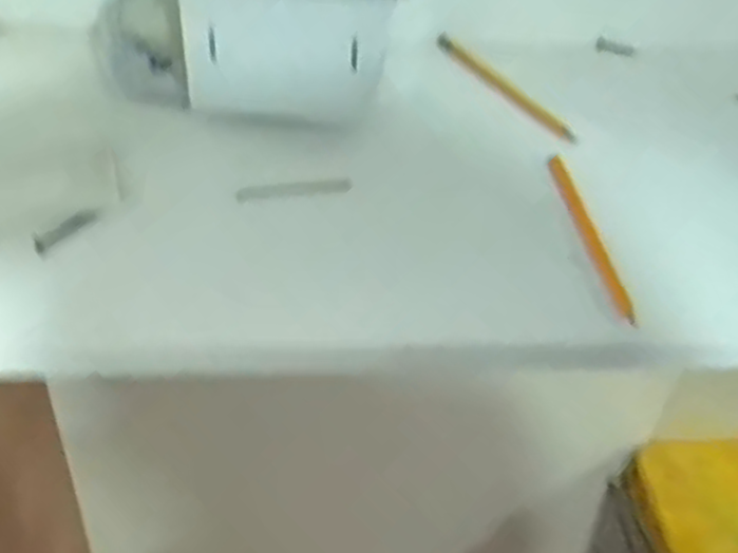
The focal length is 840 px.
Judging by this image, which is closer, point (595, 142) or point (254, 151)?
point (254, 151)

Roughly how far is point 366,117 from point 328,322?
196mm

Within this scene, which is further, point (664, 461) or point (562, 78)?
point (664, 461)

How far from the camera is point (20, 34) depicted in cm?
59.1

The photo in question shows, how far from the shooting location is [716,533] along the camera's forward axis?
92.3 centimetres

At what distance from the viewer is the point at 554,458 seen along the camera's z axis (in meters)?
1.13

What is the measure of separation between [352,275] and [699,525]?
1.830ft

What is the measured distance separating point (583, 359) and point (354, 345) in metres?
0.28

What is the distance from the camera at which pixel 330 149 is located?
22.40 inches

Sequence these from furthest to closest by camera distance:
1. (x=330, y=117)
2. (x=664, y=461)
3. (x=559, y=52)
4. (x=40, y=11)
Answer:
(x=664, y=461), (x=559, y=52), (x=40, y=11), (x=330, y=117)

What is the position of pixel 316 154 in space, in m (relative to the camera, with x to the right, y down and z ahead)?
(-0.037, -0.085, 0.580)

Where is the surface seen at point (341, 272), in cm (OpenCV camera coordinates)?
(-2.1, -0.3, 63.9)

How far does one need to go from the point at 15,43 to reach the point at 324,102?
0.23 metres

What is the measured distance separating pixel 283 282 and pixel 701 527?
58.5cm

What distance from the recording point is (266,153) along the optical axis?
59.7cm

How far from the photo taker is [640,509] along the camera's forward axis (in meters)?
1.00

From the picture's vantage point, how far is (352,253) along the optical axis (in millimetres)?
623

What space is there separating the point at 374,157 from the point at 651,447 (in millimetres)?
645

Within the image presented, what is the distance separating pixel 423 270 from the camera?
23.79 inches

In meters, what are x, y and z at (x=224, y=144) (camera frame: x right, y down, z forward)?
(-0.104, -0.096, 0.601)

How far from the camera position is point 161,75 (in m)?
0.58

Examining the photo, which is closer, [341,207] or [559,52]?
[341,207]

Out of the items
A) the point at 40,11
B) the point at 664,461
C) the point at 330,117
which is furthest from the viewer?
the point at 664,461
